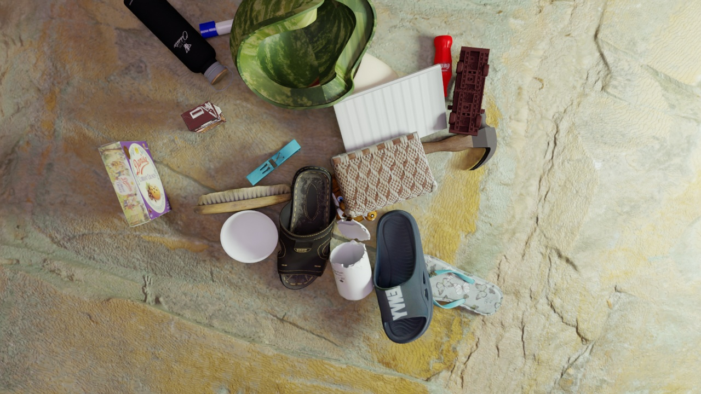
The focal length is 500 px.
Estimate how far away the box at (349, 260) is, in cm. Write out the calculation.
Edges: (348, 221), (353, 300)
Physical span: about 15.7 cm
Apparent span = sqrt((353 - 348)^2 + (300 - 221)^2) = 79 px
Distance from the camera = focal length * physical span / apparent span = 500 * 15.7 / 79 = 99.4 cm
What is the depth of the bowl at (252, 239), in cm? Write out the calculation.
Edges: (220, 236), (278, 236)
Physical span: about 11.5 cm
Apparent span = 278 - 220 = 58 px
Distance from the camera = focal length * physical span / apparent span = 500 * 11.5 / 58 = 99.1 cm
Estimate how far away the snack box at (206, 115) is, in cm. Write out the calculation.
Edges: (186, 126), (220, 109)
Physical span: about 6.9 cm
Apparent span = sqrt((220 - 186)^2 + (126 - 109)^2) = 38 px
Distance from the camera = focal length * physical span / apparent span = 500 * 6.9 / 38 = 90.8 cm
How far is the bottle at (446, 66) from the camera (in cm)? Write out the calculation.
Edges: (445, 34), (445, 97)
Physical span: about 12.7 cm
Apparent span = 97 - 34 = 63 px
Distance from the camera = focal length * physical span / apparent span = 500 * 12.7 / 63 = 100.8 cm
